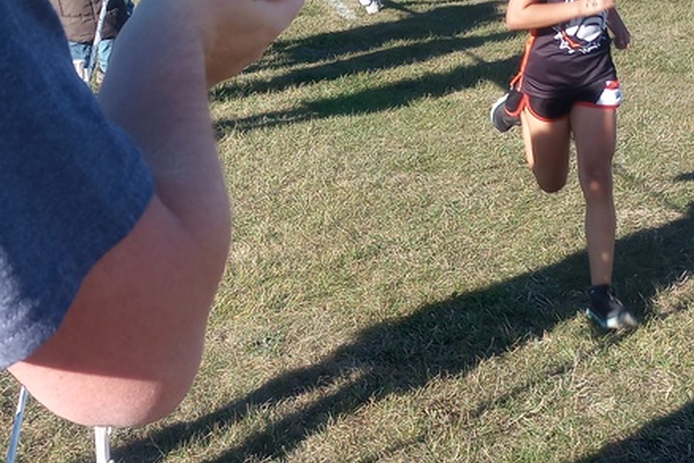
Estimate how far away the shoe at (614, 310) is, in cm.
380.0
